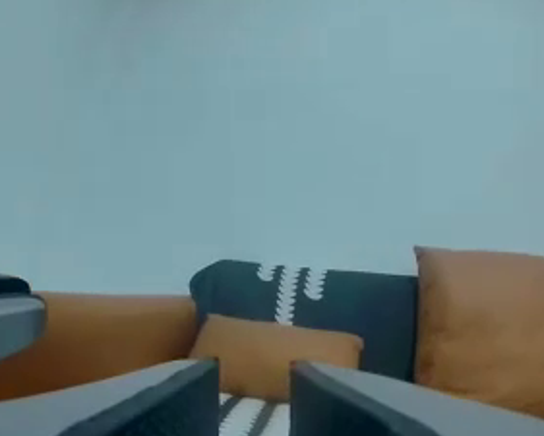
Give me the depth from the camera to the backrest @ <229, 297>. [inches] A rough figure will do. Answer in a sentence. From the viewpoint of this photo, the backrest @ <229, 297> is 29in away.
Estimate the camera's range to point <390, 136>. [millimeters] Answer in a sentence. The depth of point <390, 136> is 838mm.
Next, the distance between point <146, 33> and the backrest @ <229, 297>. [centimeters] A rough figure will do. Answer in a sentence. Measured in 3D, the distance from point <146, 33> to the backrest @ <229, 297> is 130cm.
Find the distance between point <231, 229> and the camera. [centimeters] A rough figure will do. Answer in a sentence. Point <231, 229> has a depth from the camera of 88cm.
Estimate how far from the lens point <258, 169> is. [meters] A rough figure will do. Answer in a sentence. Measured from the camera, point <258, 169> is 0.91m away.
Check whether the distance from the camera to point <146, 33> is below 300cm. yep
